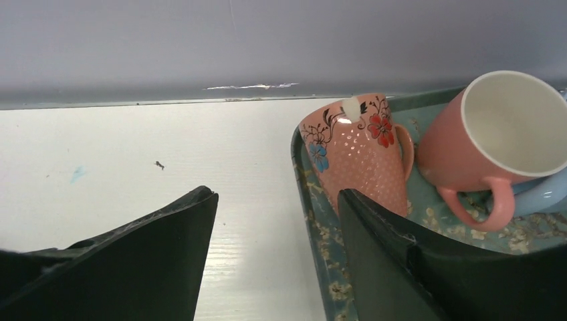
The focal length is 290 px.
If the mug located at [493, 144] is the target, which direction of camera turn would correct the aim, left or right? -> Right
Which half of the picture (left or right) would you mask so that the mug disappears? -> Right
